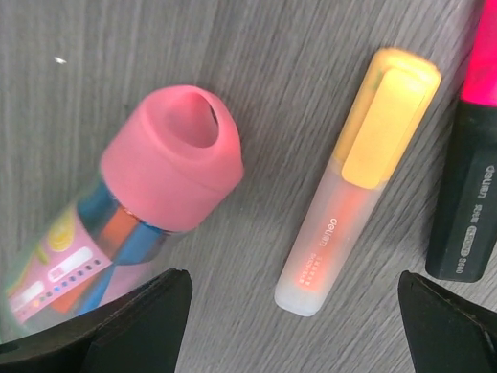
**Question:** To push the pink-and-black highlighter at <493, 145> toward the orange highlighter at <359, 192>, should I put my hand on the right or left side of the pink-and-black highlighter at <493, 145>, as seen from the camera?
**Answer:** right

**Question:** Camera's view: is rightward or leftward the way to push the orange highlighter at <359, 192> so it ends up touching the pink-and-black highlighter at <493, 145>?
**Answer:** rightward

